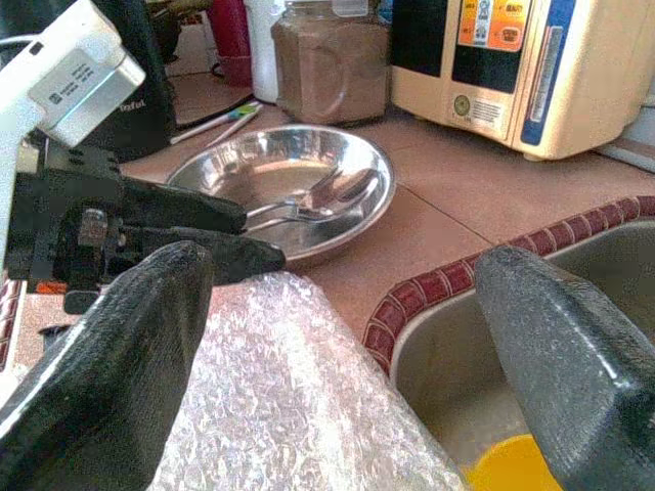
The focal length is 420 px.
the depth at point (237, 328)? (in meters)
About 0.187 m.
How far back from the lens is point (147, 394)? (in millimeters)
64 mm from the camera.
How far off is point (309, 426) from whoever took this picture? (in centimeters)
About 14.2 cm.
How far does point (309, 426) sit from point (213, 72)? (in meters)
I'd say 0.739 m.
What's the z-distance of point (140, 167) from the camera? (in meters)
It's roughly 0.415 m from the lens.
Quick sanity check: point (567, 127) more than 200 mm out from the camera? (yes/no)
yes
